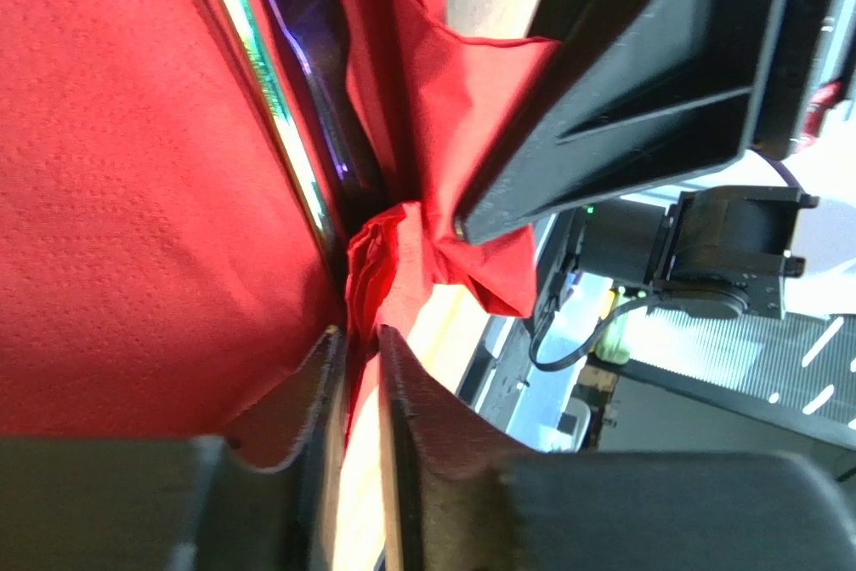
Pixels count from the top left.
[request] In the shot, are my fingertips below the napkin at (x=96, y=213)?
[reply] yes
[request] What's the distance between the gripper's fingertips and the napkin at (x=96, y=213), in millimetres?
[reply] 81
